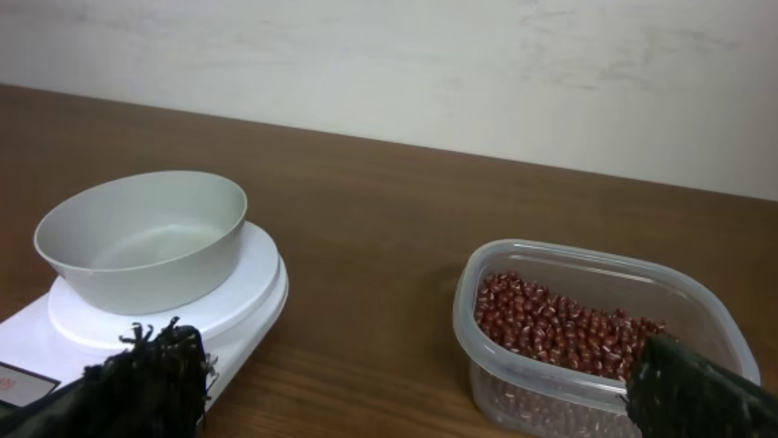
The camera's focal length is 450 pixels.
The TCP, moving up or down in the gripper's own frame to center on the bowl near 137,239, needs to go 0.101 metres down.
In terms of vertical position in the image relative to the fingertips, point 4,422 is further down.
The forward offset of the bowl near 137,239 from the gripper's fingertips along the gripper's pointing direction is 0.214 metres.
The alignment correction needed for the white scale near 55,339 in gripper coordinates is 0.229 metres to the left and 0.126 metres down.
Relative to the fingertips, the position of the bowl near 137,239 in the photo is higher.
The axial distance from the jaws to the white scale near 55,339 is 0.136 metres.
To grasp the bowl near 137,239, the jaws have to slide left.
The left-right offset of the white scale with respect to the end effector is 0.229 metres to the left.
